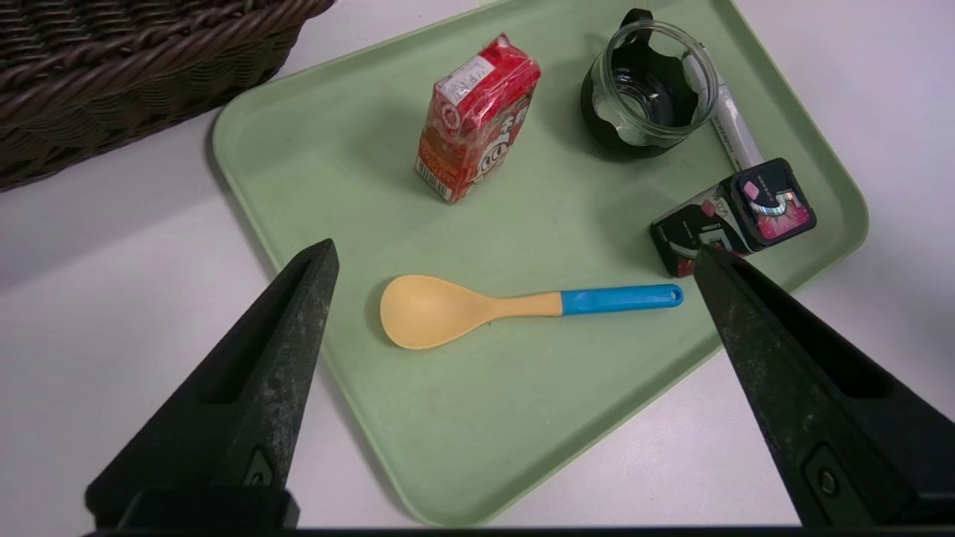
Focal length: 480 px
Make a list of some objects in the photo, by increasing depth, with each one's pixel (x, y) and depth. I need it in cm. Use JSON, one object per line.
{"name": "brown wicker basket", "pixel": [80, 80], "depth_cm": 17.3}
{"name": "red juice box", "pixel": [476, 113], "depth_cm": 20.8}
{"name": "green tray", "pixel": [462, 429], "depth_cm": 26.3}
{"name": "spoon with blue handle", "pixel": [417, 312], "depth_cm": 26.5}
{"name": "glass jar", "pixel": [653, 84], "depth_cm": 32.6}
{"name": "white marker", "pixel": [738, 142], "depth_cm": 33.3}

